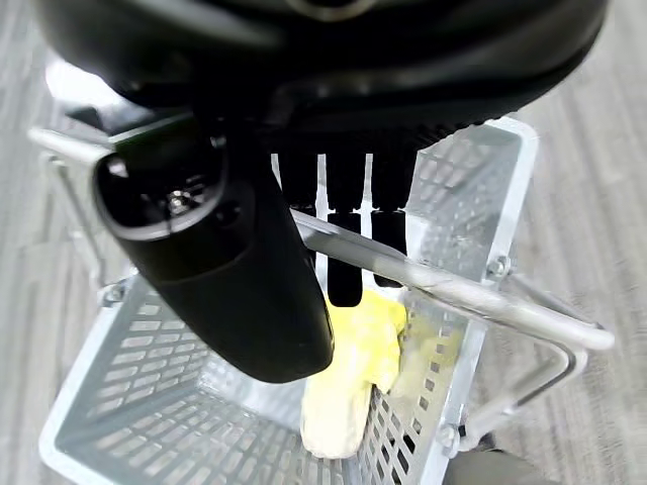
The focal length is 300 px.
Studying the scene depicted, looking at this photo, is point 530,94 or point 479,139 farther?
point 479,139

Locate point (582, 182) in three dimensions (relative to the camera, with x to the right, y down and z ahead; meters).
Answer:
(0.544, -0.148, 0.638)

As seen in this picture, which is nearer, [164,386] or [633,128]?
[164,386]

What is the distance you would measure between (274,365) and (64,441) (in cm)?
27.5

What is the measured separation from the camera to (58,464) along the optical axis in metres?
0.232

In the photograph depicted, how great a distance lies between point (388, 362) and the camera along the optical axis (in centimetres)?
34.3

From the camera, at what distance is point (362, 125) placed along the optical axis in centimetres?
6.3

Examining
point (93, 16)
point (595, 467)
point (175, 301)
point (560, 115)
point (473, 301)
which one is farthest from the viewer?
point (560, 115)

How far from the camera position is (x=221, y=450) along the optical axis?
0.320m

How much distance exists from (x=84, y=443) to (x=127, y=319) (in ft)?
0.340

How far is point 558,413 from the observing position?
548 mm

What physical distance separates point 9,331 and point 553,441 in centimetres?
123.9

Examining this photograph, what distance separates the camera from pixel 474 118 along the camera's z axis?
6.3 centimetres

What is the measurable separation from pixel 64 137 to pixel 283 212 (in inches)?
6.65

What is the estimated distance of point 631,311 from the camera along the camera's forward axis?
0.563 metres

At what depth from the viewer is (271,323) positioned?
7.5 cm

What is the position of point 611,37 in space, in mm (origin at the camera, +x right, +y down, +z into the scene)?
(669, -501, 690)
